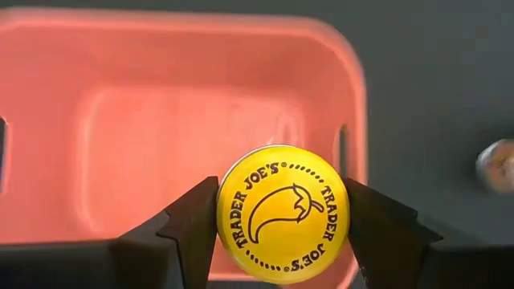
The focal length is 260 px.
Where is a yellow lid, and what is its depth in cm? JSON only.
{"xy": [283, 213], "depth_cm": 8.9}
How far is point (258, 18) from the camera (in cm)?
21.7
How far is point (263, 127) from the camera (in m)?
0.206
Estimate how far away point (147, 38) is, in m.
0.142
